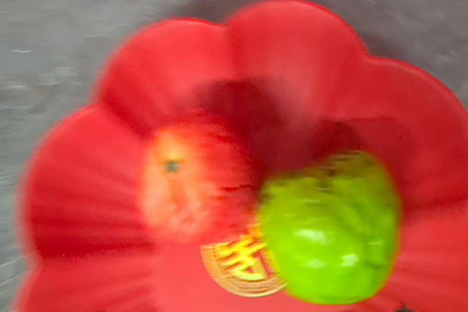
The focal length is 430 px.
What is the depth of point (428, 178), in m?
0.23
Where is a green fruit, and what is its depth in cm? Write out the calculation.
Position in the image: (331, 207)
Edges: (270, 254), (400, 210)
Size in pixels = √((400 − 270)² + (254 − 210)²) = 137 px
Actual size ≈ 6.5 cm
Distance from the camera = focal length × actual size ÷ size in pixels = 430 × 6.5 ÷ 137 = 20.4 cm
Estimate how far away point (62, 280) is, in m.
0.23
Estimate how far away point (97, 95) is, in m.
0.25
